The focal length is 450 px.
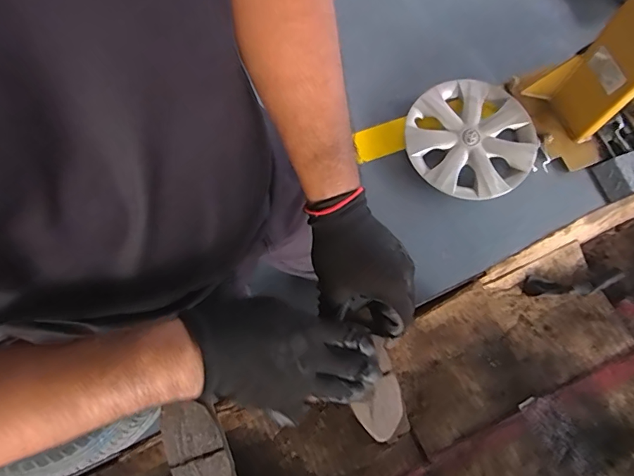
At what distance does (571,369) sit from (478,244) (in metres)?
0.905

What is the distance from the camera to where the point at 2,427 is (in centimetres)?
28.3

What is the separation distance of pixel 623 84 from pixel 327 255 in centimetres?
126.1

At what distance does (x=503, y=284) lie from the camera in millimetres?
500

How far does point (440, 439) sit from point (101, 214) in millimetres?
390

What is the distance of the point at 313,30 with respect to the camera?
349 millimetres

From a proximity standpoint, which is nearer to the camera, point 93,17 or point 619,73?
point 93,17

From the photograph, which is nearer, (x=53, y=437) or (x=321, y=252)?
(x=53, y=437)

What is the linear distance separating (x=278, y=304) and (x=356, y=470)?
0.668 ft

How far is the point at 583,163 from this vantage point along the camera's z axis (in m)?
1.458

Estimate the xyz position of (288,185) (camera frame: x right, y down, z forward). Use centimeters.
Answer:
(-3.8, -7.1, 61.2)

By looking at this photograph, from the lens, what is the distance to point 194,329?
33.8 centimetres

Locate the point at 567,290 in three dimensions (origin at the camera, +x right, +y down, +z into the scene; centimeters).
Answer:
(27.9, 5.9, 49.8)

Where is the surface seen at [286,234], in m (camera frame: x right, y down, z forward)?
(-0.043, -0.004, 0.653)

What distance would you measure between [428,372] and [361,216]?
19.6cm

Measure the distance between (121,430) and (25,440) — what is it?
887 millimetres

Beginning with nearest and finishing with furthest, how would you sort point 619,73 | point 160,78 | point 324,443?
point 160,78 < point 324,443 < point 619,73

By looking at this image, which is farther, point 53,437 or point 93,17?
point 53,437

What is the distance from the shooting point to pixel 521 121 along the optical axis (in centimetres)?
145.8

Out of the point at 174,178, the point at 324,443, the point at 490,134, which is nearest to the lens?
the point at 174,178

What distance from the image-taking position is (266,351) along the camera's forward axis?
350 mm

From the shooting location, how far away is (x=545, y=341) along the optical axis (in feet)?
1.615

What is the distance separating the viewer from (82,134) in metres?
0.227
